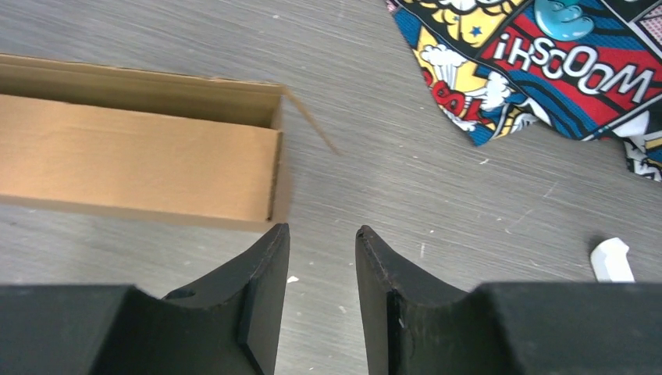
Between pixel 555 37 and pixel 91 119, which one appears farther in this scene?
pixel 555 37

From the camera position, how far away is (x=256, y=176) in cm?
20.9

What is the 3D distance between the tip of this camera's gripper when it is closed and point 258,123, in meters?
0.113

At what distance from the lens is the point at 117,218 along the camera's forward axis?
0.369m

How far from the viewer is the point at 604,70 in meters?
0.395

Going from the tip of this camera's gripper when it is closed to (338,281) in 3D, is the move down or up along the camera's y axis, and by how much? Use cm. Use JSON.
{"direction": "down", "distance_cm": 8.3}

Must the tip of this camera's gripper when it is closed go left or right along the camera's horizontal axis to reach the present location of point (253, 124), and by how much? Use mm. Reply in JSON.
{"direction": "left", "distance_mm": 47}

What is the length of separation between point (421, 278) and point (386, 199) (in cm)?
31.8

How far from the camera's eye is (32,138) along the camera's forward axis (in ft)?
0.654

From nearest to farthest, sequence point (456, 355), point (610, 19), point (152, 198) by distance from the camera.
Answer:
point (456, 355)
point (152, 198)
point (610, 19)

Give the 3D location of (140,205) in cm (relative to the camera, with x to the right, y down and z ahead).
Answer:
(-11.0, 0.8, 19.8)

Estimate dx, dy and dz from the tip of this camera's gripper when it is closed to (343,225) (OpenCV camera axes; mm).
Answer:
(22, 21, 242)

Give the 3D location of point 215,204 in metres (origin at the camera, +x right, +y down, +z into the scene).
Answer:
(-0.067, 0.007, 0.203)

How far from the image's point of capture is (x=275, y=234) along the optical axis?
0.128 m

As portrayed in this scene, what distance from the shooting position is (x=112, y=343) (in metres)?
0.032

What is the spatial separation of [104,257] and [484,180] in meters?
0.447

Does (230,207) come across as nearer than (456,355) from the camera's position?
No

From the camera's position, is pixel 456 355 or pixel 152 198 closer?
pixel 456 355

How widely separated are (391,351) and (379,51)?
42.0 cm

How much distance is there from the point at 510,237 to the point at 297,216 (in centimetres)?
26.0

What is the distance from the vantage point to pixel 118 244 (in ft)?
1.198

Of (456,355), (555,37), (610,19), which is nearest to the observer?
(456,355)

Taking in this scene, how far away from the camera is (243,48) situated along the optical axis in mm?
412

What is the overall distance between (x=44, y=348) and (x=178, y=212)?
181 millimetres

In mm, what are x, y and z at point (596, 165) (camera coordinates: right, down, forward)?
(349, -35, 433)

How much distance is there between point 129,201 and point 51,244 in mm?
247

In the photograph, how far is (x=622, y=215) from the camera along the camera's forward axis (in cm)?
42.6
